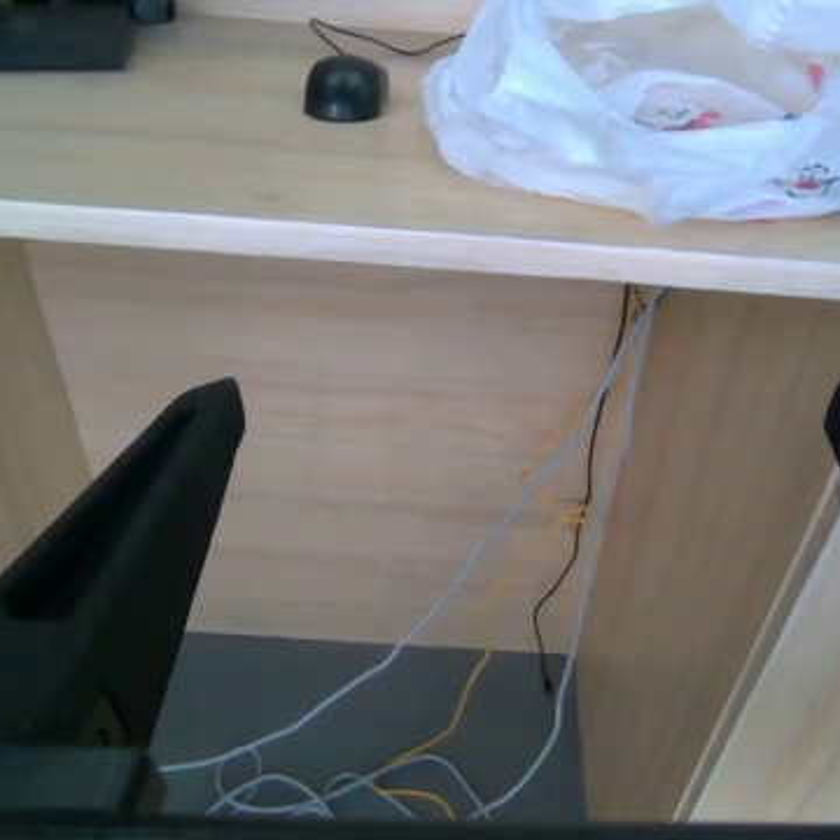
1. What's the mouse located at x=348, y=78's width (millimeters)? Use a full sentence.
The real-world width of the mouse located at x=348, y=78 is close to 52 mm.
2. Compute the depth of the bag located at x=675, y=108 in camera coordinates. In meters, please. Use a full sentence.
Relative to the camera, the bag located at x=675, y=108 sits at a depth of 0.500 m.
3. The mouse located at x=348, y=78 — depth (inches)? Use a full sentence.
In this image, the depth of the mouse located at x=348, y=78 is roughly 19.6 in.
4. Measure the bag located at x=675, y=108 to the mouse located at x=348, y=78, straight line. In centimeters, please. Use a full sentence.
Taking depth into account, the bag located at x=675, y=108 and the mouse located at x=348, y=78 are 21.6 cm apart.
